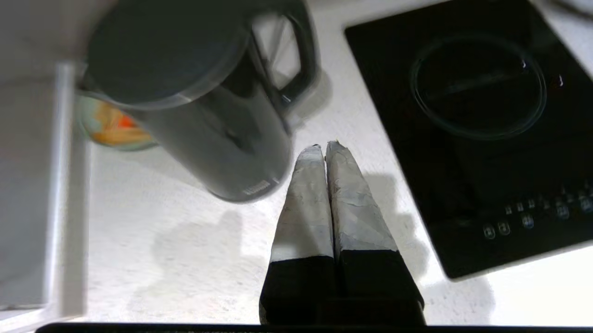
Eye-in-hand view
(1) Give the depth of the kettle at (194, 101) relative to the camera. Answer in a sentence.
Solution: The kettle at (194, 101) sits 0.220 m from the camera.
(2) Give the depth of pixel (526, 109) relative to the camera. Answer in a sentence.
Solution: Pixel (526, 109) sits 0.432 m from the camera.
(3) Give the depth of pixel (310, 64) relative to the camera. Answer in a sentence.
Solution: Pixel (310, 64) sits 0.328 m from the camera.
